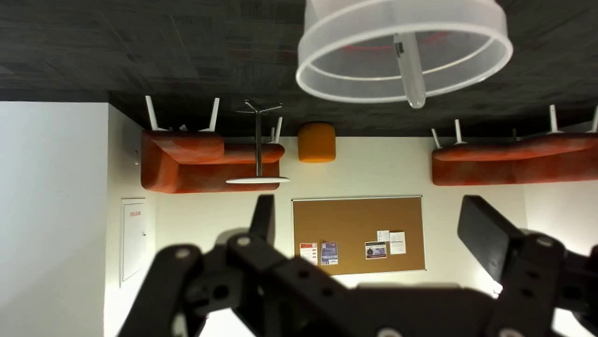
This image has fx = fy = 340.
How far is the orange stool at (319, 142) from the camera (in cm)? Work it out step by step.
Real size ≈ 46.1 cm
Edges: (298, 143), (335, 142)
Size in the image = √((335 − 298)² + (143 − 142)²) = 37 px
Depth = focal length × real size ÷ size in the image = 340 × 46.1 ÷ 37 = 423.6 cm
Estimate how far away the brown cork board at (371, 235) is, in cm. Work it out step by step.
Real size ≈ 177.9 cm
Edges: (294, 237), (423, 234)
Size in the image = √((423 − 294)² + (237 − 234)²) = 129 px
Depth = focal length × real size ÷ size in the image = 340 × 177.9 ÷ 129 = 468.9 cm
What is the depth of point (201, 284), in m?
0.109
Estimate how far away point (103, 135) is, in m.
2.750
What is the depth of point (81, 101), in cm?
274.0
